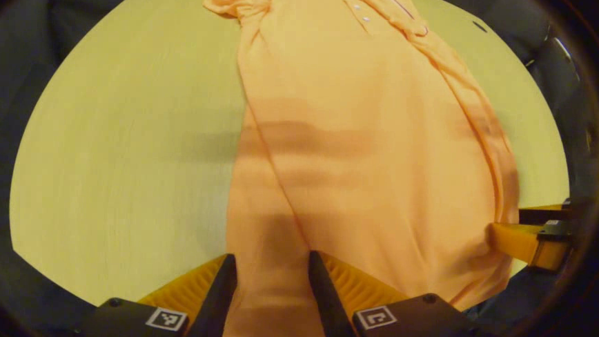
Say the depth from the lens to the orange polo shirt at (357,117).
18.5 centimeters
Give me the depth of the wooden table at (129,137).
16.8 centimeters
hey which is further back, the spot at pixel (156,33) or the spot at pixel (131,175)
The spot at pixel (156,33)
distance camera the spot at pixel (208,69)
19.7 centimeters
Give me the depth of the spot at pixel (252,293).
13.7 centimeters
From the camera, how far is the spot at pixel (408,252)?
15.4 centimeters
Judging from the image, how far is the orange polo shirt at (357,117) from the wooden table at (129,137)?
21.9 centimeters
